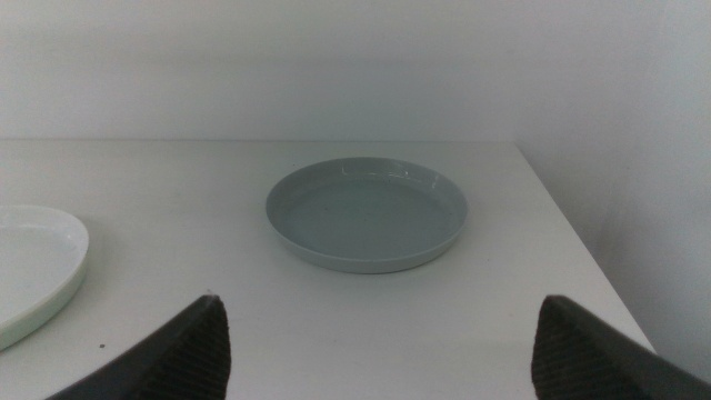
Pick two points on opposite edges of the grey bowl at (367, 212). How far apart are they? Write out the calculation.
Physical size ≈ 18.0 cm
Opposite edges: (268, 215), (466, 215)
Size in pixels = 466 - 268 = 198 px
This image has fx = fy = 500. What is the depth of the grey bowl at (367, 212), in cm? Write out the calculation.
Distance from the camera = focal length × physical size / size in pixels = 500 × 18.0 / 198 = 45.5 cm
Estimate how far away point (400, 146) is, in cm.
64.0
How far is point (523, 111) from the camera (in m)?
0.638
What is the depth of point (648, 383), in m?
0.078
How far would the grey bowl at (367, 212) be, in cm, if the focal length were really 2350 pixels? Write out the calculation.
Distance from the camera = focal length × physical size / size in pixels = 2350 × 18.0 / 198 = 213.6 cm
